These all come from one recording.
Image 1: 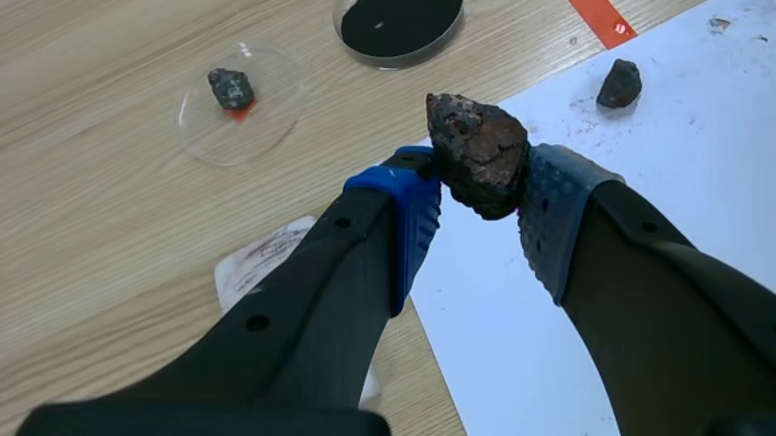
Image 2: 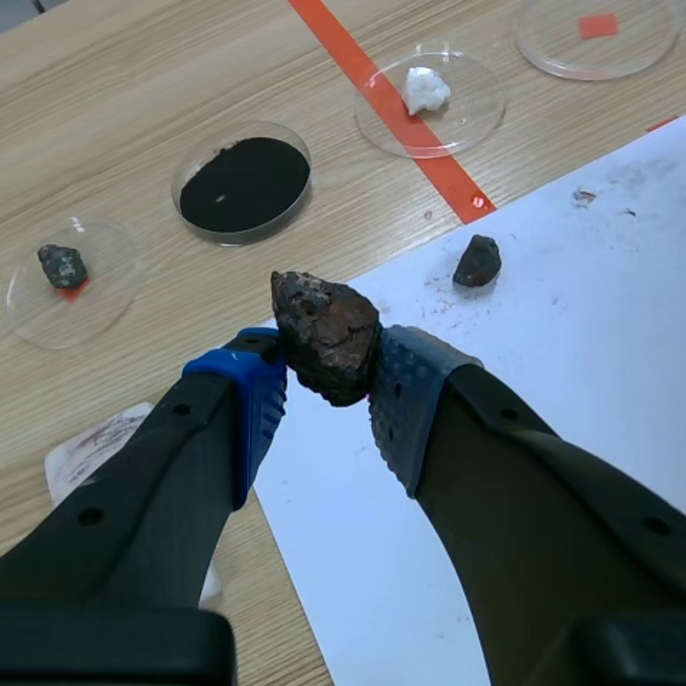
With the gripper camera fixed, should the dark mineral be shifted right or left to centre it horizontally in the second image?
right
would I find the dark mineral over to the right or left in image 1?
left
